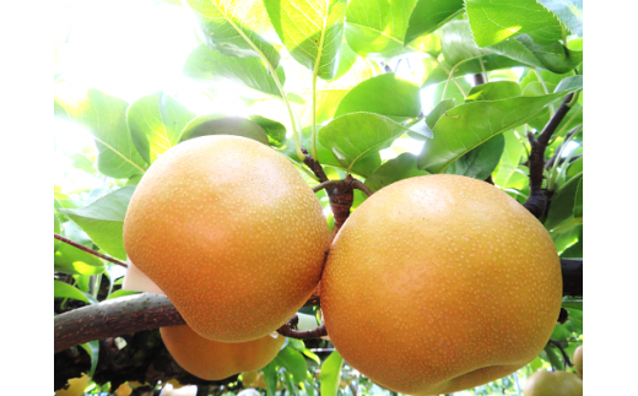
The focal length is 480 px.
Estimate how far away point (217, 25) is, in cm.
23.9
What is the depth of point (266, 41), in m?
0.247
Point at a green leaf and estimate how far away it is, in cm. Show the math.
Location: (477, 126)
Opposite edges: (418, 158), (576, 88)
Apparent span = sqrt((576 - 418)^2 + (158 - 88)^2) = 173 px
Physical span ≈ 8.5 cm
Distance from the camera = focal length * physical span / apparent span = 480 * 8.5 / 173 = 23.6 cm
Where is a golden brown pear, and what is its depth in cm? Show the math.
Location: (227, 236)
Opposite edges: (163, 155), (288, 316)
Apparent span = sqrt((288 - 163)^2 + (316 - 155)^2) = 204 px
Physical span ≈ 8.5 cm
Distance from the camera = focal length * physical span / apparent span = 480 * 8.5 / 204 = 20.0 cm
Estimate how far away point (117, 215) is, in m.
0.281
